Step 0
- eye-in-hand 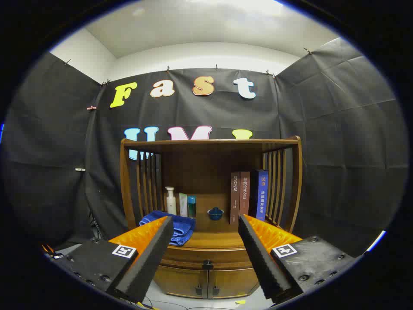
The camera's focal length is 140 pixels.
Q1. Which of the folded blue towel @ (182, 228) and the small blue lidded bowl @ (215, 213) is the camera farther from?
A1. The small blue lidded bowl.

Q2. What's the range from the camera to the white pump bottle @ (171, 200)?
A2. 61.0 cm.

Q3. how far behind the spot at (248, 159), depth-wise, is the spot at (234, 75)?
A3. 43.7 cm.

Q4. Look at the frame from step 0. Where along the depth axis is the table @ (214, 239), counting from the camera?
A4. 41.6 cm.

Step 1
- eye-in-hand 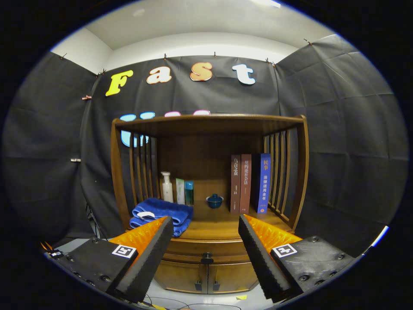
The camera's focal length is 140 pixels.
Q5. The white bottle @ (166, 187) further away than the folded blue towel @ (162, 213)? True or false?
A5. True.

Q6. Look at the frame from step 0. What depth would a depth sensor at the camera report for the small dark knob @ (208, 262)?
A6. 32.5 cm.

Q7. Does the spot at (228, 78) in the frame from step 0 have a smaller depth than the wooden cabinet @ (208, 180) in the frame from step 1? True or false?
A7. False.

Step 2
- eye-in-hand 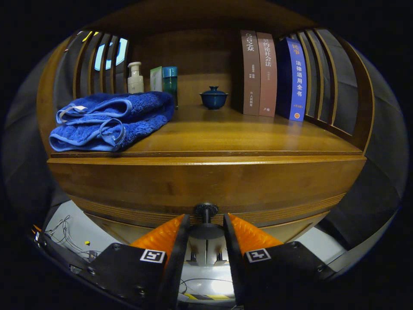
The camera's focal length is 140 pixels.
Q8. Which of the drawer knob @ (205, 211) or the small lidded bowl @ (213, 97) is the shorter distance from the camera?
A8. The drawer knob.

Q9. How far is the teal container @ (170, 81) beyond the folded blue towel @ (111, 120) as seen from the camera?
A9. 18.6 cm.

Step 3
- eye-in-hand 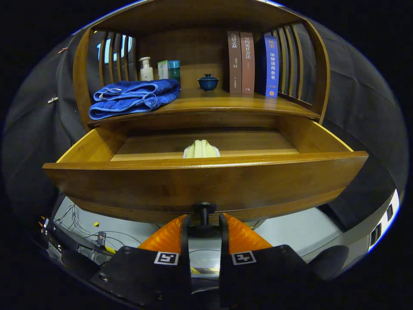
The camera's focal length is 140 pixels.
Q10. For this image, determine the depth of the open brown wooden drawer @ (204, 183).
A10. 12.1 cm.

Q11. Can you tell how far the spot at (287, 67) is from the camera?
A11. 30.7 cm.

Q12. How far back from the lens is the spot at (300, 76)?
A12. 25.8 cm.

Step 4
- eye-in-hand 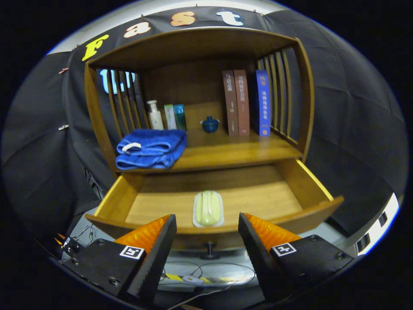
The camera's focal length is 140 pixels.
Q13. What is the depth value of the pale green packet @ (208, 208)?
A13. 30.6 cm.

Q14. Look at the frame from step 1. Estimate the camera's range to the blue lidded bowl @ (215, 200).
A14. 56.2 cm.

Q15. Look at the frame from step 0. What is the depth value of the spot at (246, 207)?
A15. 53.3 cm.

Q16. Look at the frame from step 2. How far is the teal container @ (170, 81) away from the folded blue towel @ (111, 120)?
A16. 25.1 cm.

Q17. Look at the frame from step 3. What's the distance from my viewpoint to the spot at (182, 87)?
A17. 51.2 cm.

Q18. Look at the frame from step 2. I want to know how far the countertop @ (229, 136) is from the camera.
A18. 16.3 cm.

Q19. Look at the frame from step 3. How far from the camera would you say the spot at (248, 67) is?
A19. 32.4 cm.

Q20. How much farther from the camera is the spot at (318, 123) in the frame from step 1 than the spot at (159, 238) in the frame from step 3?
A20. 65.6 cm.

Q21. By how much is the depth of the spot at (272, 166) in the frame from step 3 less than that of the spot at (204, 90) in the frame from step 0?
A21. 102.3 cm.

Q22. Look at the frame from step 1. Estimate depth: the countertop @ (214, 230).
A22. 38.8 cm.

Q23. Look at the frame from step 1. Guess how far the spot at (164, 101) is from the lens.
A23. 103.5 cm.

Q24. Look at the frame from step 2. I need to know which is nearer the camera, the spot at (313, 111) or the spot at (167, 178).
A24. The spot at (167, 178).

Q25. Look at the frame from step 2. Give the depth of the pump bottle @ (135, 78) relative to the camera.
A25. 28.2 cm.

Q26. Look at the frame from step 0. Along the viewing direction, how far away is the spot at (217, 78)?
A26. 115.7 cm.

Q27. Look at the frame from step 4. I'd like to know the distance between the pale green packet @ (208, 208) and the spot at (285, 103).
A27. 43.6 cm.

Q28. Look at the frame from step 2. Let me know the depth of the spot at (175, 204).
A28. 13.4 cm.

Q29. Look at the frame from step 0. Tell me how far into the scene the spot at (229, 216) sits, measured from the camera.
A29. 62.7 cm.

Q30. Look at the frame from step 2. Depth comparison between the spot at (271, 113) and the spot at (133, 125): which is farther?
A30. The spot at (271, 113).

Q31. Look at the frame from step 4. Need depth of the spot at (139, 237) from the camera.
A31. 8.2 cm.

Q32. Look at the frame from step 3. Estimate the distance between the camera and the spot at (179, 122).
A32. 42.5 cm.

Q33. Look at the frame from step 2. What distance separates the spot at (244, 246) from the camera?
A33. 7.5 cm.

